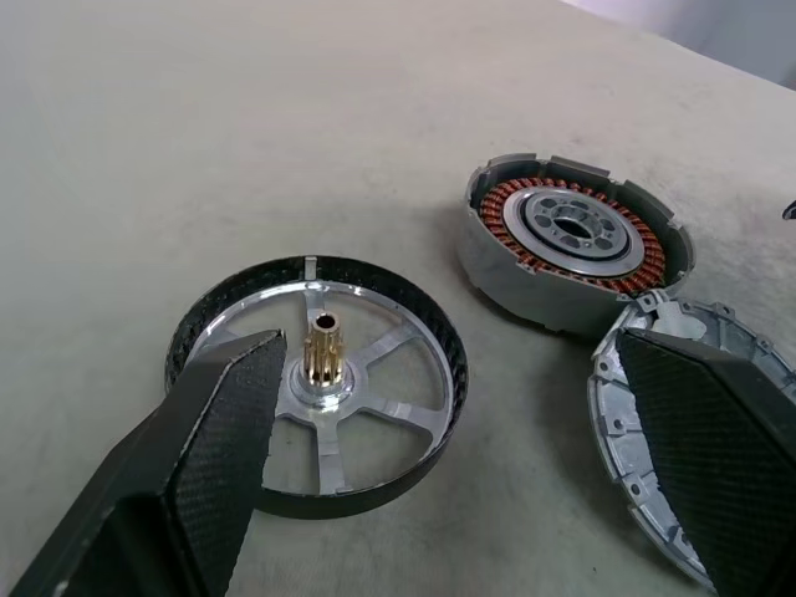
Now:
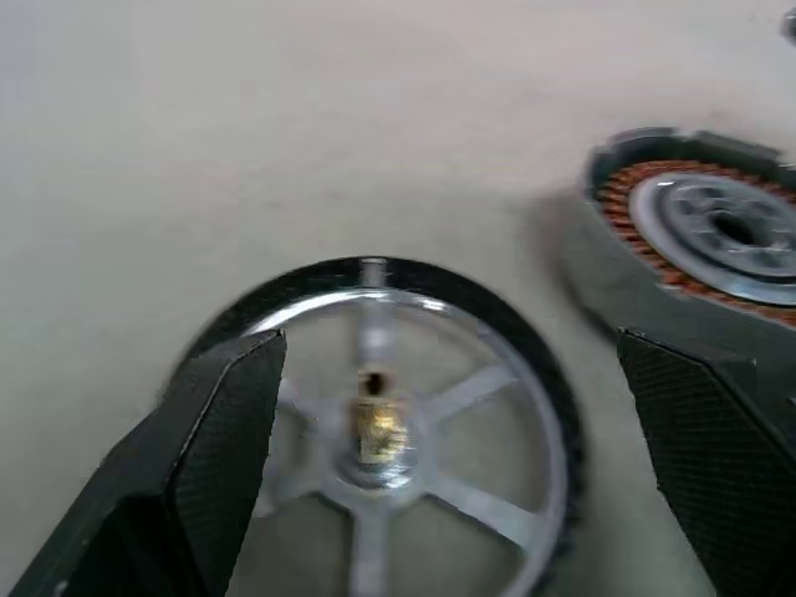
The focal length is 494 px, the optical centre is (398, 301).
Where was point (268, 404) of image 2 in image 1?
on the gripper
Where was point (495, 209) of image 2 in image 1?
[406, 217]
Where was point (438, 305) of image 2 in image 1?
[363, 291]
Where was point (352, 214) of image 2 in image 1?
[292, 223]
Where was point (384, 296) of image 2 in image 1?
[322, 287]
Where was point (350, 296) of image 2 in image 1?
[296, 288]
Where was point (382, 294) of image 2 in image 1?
[320, 285]
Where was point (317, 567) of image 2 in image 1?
[287, 464]
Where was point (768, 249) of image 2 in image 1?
[596, 239]
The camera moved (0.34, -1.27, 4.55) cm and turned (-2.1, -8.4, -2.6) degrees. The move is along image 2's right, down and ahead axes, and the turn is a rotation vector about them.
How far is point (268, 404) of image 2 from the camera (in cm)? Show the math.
Match in image 1: it moves with the camera, so can't triangulate
Depth ≈ 9.2 cm
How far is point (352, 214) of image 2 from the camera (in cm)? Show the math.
Match in image 1: (292, 223)
Lens distortion: small
Corrected for the turn = (292, 223) rotated by (2.1, 8.4, 2.6) degrees = (369, 203)
Shift in x = 369 − 352 = 17 px
Pixels from centre = 369 − 398 = -29 px
Depth = (focal length × move right − pixels from centre × move ahead) ÷ shift = (494 × 0.34 − (-29) × 4.55) ÷ 17 = (167.96 − (-131.95)) ÷ 17 = 299.91 ÷ 17 = 17.6 cm
